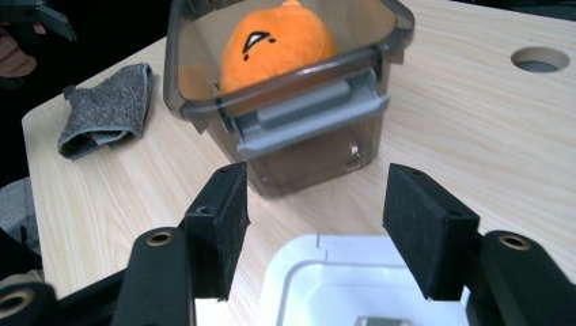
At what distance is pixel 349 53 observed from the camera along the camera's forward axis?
0.548 feet

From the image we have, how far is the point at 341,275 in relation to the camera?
0.669 feet

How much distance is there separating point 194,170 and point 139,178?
70 millimetres

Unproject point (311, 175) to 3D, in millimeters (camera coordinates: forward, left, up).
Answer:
(258, -21, -11)

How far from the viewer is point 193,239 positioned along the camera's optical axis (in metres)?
0.071

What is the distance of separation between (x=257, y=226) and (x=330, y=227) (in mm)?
64

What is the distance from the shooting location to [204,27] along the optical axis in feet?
1.087

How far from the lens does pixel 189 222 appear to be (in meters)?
0.070

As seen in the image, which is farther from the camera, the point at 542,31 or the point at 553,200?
the point at 542,31

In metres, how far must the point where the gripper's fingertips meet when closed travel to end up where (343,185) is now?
0.161

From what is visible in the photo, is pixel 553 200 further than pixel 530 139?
No

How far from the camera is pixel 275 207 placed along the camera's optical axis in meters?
0.269

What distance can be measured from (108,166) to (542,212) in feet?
1.429

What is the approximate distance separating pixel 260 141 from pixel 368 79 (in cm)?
7.6

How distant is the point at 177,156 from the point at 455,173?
28.8 cm

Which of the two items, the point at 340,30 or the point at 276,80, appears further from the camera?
the point at 340,30

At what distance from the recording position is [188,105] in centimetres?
17.0

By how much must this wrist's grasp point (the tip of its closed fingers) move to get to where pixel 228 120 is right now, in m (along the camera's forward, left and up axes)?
(0.062, 0.044, 0.032)

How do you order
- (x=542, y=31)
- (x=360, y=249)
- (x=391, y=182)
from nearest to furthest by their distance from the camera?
(x=391, y=182) < (x=360, y=249) < (x=542, y=31)

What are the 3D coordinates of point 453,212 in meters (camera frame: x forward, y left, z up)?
(0.070, -0.039, -0.012)

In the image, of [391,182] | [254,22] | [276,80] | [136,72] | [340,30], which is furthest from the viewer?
[136,72]

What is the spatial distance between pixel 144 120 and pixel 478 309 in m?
0.432

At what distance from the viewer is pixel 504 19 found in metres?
0.371

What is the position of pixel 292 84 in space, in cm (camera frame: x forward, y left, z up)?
(16.5, -0.3, 4.4)

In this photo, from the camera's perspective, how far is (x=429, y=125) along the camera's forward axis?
0.948 feet

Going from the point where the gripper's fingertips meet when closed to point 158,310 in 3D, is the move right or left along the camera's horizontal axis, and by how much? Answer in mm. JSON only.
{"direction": "left", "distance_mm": 30}

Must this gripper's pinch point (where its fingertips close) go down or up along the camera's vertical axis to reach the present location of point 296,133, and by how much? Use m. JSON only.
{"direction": "up", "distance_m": 0.024}
